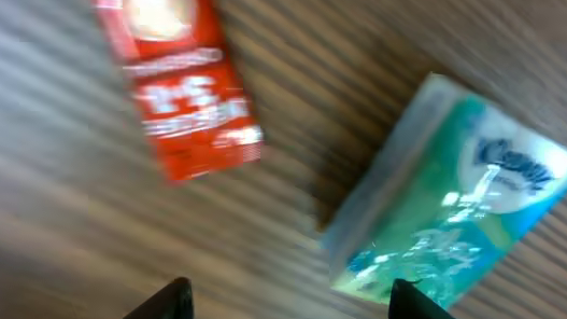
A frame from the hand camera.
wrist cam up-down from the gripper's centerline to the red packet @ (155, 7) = 71 mm up.
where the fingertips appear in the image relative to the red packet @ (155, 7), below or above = Below.
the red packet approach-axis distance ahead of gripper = 25 mm.
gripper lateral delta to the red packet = 35 mm left.
